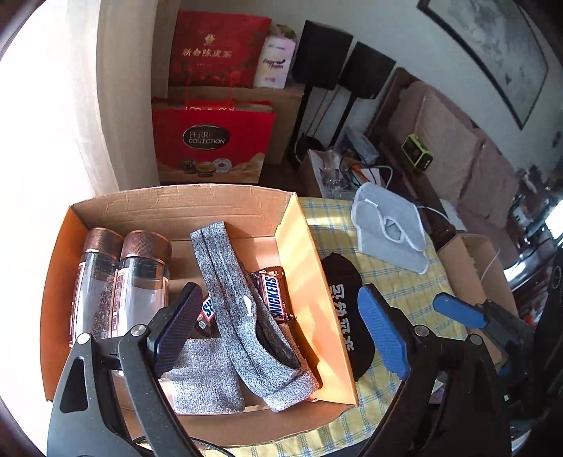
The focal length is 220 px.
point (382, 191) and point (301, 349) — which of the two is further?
point (382, 191)

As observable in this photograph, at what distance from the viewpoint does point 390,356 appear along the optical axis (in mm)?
67

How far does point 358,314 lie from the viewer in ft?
0.885

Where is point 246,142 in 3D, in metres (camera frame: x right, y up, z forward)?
(-0.084, 0.215, 0.526)

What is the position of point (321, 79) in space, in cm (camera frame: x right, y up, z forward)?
(13.9, 48.4, 58.6)

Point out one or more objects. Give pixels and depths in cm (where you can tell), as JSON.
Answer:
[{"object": "grey face mask", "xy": [387, 229], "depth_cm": 40.5}, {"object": "open cardboard box", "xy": [303, 246], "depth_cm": 23.2}, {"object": "brown carton", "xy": [475, 267]}]

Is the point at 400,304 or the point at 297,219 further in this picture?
the point at 400,304

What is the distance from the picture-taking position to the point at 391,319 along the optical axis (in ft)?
0.254

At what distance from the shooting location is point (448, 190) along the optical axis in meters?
0.878

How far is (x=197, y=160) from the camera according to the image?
0.532 meters

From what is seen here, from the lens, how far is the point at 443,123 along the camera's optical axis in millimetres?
724

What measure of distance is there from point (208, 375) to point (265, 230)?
207mm

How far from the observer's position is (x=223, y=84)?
0.452 metres

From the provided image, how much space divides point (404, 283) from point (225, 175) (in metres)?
0.528

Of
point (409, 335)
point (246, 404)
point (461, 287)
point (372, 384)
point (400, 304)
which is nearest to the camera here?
point (409, 335)

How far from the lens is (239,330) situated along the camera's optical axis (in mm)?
214

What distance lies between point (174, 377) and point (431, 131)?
1139 mm

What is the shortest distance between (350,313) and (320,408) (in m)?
0.142
